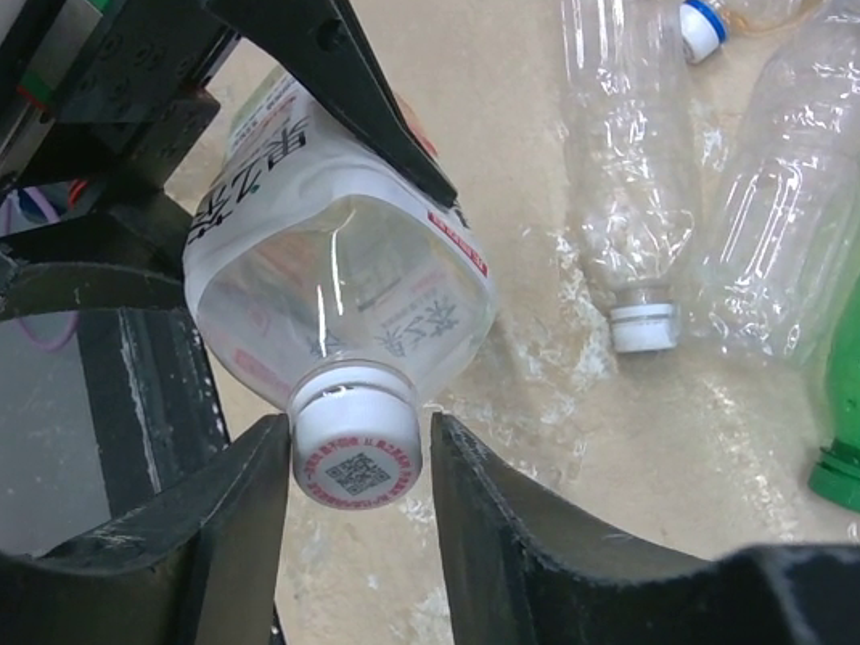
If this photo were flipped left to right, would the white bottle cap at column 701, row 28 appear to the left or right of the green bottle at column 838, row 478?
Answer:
right
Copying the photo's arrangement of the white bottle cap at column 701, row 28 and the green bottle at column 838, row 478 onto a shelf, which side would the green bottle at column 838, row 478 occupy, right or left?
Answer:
right
